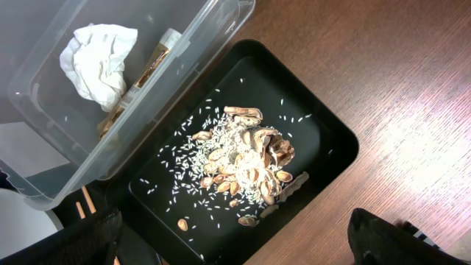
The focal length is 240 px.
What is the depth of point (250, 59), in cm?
30.1
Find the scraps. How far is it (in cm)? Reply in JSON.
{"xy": [249, 159], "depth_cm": 30.4}
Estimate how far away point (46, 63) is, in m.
0.325
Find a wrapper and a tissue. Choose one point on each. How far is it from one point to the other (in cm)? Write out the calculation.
Wrapper: at (150, 62), depth ≈ 29.5 cm
Tissue: at (99, 54), depth ≈ 27.6 cm
Gap across the image ≈ 5.3 cm
Depth gap = 29.5 - 27.6 = 1.9 cm
Total distance = sqrt(gap across the image^2 + depth gap^2) = sqrt(5.3^2 + 1.9^2) = 5.6 cm
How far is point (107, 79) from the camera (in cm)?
27.9
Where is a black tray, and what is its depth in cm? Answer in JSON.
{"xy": [316, 140], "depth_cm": 30.2}
